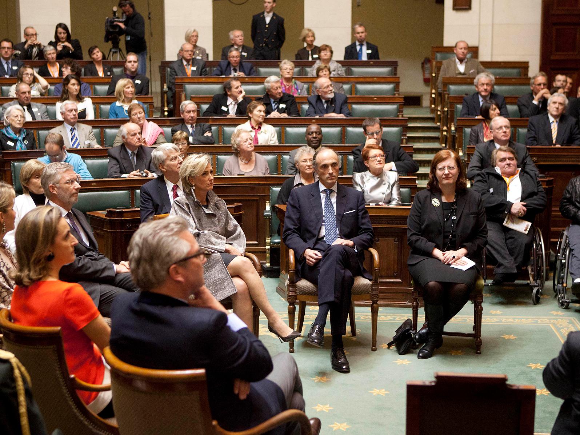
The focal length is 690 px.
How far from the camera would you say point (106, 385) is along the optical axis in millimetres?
2332

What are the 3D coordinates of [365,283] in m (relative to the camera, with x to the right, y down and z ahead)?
(0.46, 0.41, 4.25)

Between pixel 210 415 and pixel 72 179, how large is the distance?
2.20 m

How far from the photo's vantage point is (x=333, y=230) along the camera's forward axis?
4415mm

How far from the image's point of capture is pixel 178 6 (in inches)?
447

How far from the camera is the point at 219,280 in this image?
3.77 meters

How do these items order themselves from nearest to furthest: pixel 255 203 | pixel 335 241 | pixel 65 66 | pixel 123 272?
pixel 123 272 < pixel 335 241 < pixel 255 203 < pixel 65 66

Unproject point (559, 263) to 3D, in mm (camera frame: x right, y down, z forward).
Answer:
(2003, 339, 5135)

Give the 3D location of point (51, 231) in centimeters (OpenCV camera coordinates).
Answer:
(-85, 5, 246)

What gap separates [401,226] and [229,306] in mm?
1705

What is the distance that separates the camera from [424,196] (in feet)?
14.5

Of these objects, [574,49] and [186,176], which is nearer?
[186,176]

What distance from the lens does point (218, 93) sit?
29.1 feet

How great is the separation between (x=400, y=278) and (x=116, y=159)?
2773 mm

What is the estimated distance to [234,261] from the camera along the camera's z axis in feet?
12.6

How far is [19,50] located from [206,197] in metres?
7.63

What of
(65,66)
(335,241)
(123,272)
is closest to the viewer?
(123,272)

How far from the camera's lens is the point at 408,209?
5.00 metres

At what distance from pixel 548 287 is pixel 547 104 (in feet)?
9.12

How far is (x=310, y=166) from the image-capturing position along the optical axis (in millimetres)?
5340

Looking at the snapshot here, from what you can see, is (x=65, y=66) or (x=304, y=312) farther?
(x=65, y=66)

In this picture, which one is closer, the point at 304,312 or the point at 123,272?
the point at 123,272

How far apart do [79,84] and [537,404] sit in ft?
20.9
